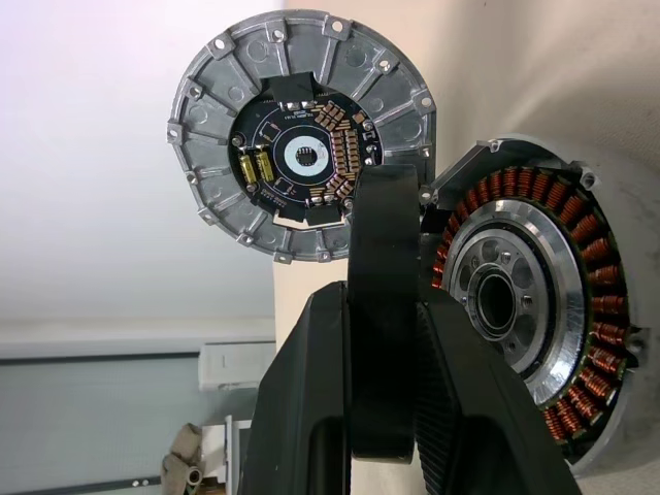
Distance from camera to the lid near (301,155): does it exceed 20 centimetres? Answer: no
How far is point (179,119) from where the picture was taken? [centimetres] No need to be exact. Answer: 13 centimetres
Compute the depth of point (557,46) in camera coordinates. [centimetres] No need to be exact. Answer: 13 centimetres
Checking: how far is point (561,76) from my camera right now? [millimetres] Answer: 127 millimetres
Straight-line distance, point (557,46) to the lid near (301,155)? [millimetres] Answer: 90 millimetres
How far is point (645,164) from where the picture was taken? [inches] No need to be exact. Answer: 4 inches
